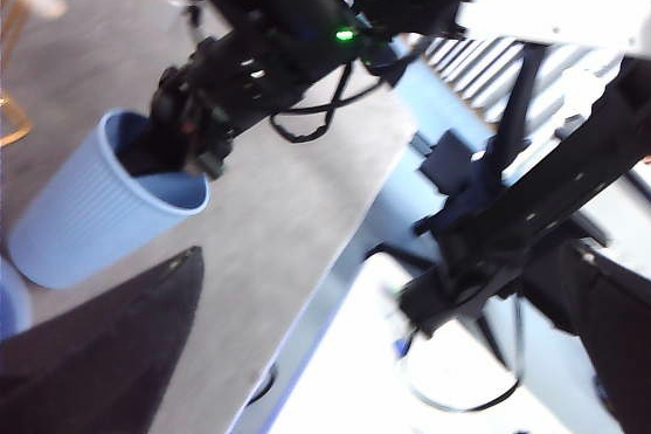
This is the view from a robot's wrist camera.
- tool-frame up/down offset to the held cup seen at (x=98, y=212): 8 centimeters down.
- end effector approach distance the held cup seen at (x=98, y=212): 18 centimeters.
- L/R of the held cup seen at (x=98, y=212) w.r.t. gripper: Left.
